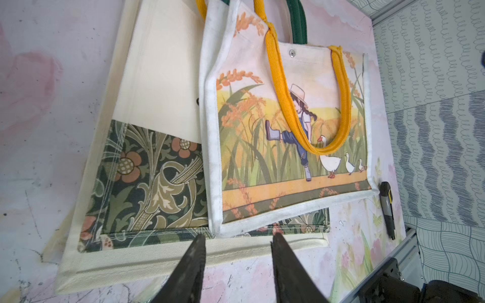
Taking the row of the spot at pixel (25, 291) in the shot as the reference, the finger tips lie above it.
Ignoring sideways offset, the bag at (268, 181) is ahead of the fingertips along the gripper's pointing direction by 4.6 in.
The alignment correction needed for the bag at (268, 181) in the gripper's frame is 1.5 in right and 2.0 in down.
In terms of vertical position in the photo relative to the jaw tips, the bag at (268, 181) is further up.
